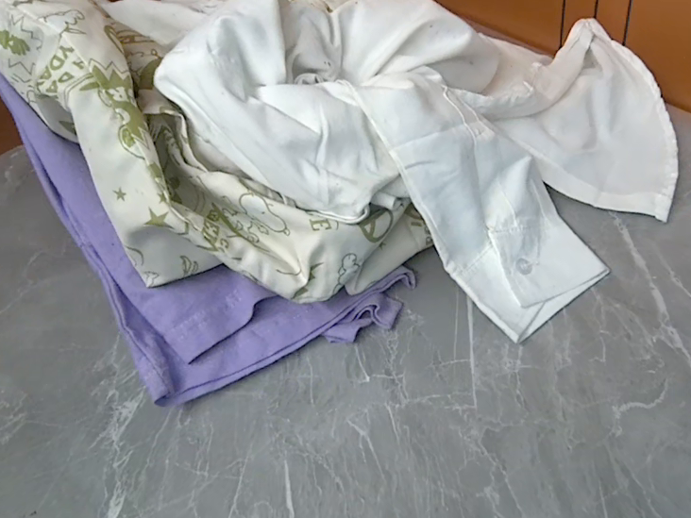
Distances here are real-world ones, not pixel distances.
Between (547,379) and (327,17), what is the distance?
0.276 m

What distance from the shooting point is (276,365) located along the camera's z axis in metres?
0.427

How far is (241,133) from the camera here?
15.10 inches

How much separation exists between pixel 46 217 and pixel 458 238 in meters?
0.353

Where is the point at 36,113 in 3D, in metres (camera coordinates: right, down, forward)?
(-0.181, -0.084, 0.404)

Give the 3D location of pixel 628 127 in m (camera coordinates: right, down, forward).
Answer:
(0.240, -0.104, 0.503)

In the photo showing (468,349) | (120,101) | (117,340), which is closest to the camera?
(120,101)

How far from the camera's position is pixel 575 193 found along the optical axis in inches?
18.83

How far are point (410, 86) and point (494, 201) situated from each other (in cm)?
9.6

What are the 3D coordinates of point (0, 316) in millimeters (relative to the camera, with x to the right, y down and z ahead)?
(-243, 36, 500)

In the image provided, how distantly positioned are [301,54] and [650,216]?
0.281 meters

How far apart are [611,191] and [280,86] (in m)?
0.264

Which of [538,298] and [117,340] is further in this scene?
[117,340]

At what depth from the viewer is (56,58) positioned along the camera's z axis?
1.223 ft

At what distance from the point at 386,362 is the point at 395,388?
0.74 inches

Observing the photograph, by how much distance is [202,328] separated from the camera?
0.435m

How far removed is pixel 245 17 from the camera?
1.314 ft

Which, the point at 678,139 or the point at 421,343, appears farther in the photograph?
the point at 678,139

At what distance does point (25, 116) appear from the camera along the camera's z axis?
1.362ft

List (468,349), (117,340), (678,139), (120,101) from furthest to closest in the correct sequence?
(678,139)
(117,340)
(468,349)
(120,101)

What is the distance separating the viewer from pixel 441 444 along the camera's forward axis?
37.1 centimetres

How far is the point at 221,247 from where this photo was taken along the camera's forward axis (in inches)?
15.24
